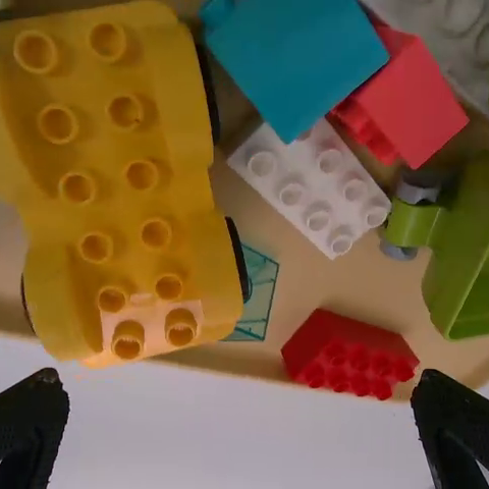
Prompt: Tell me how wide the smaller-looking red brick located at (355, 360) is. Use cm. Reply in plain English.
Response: For the smaller-looking red brick located at (355, 360), the width is 3.7 centimeters.

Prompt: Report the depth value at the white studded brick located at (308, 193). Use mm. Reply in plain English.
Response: The white studded brick located at (308, 193) sits 138 millimeters from the camera.

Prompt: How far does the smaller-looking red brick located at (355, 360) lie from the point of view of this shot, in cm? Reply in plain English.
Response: The smaller-looking red brick located at (355, 360) appears at a camera distance of 18.7 centimeters.

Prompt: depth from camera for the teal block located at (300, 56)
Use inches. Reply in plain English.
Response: From the lens, the teal block located at (300, 56) is about 3.7 inches away.

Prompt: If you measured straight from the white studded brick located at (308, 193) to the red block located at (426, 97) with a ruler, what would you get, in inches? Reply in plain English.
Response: The direct distance between the white studded brick located at (308, 193) and the red block located at (426, 97) works out to 1.9 inches.

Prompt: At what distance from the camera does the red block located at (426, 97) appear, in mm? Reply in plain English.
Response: The red block located at (426, 97) has a depth from the camera of 104 millimeters.

